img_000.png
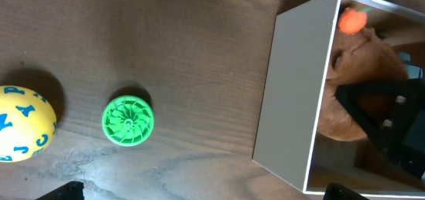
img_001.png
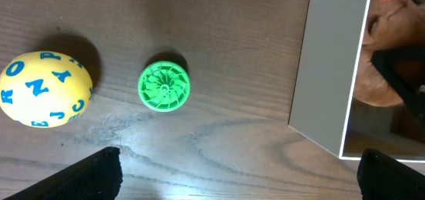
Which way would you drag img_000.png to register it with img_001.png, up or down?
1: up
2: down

1

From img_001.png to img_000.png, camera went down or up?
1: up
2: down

1

